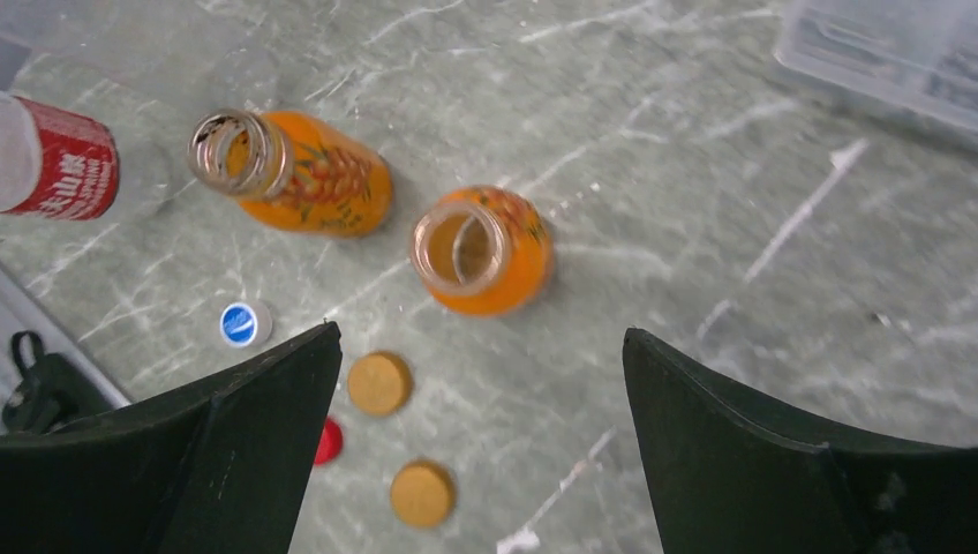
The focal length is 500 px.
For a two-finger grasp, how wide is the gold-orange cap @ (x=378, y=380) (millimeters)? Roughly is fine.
41

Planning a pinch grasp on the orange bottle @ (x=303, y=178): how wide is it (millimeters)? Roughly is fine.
58

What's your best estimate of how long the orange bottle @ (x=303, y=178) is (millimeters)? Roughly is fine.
114

